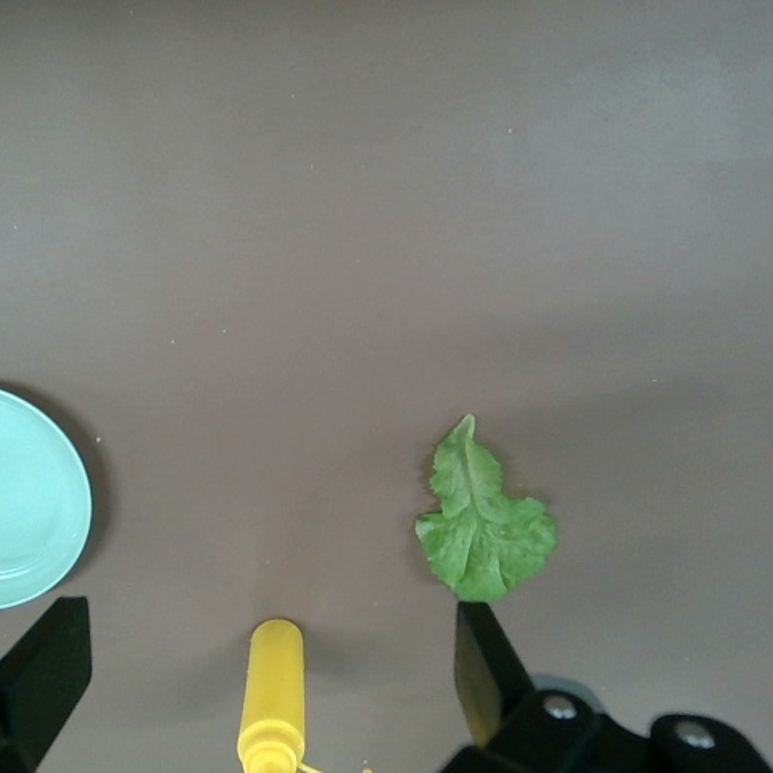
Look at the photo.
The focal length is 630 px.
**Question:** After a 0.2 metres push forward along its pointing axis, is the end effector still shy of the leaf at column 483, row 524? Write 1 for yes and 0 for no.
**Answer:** 1

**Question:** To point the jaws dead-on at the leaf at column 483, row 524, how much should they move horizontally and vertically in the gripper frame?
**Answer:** 0.159 metres to the right and 0.103 metres down

